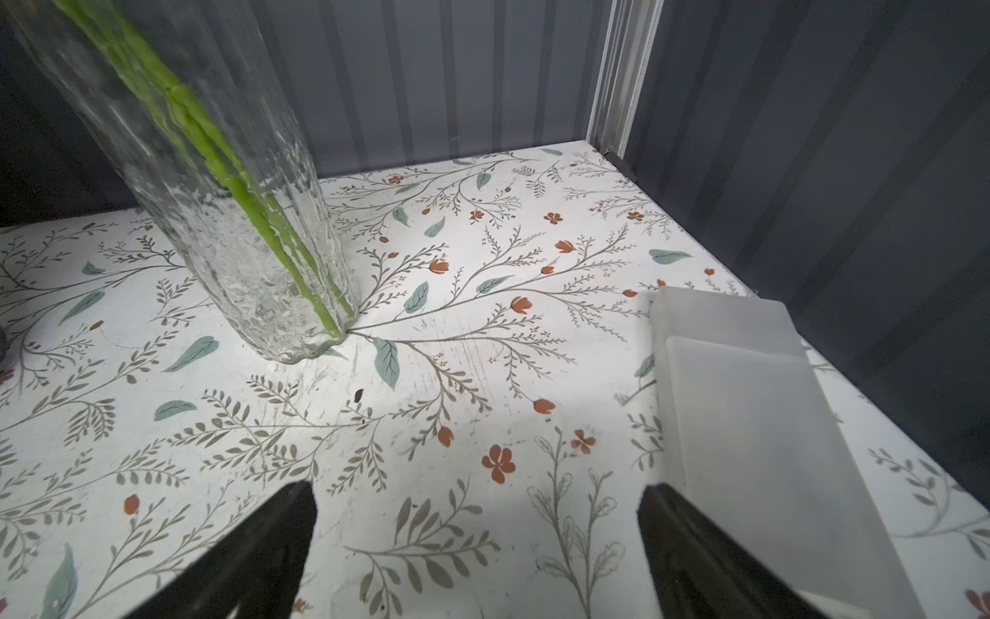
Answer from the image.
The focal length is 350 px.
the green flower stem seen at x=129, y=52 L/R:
Left
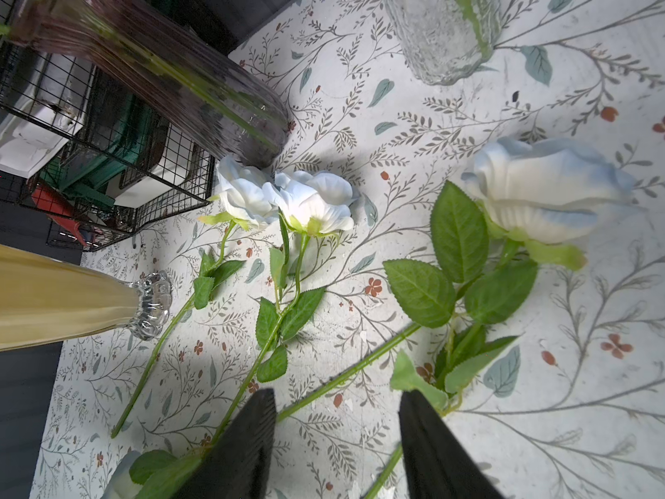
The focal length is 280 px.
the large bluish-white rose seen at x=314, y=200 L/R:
Left
